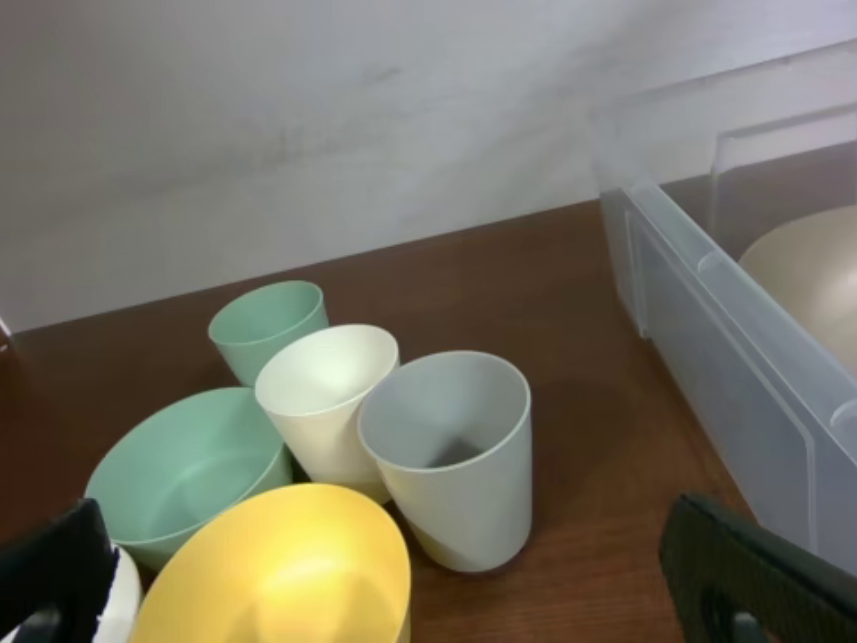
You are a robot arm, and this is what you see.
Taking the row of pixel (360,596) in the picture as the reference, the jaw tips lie above it.
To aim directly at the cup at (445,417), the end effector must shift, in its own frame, down.
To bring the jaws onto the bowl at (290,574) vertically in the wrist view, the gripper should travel 170 millimeters down.
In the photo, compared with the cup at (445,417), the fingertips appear lower.
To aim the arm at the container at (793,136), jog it 280 millimeters right and 12 millimeters up.
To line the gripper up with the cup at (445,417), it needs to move 27 millimeters right.
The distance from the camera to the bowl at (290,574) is 291 millimeters.
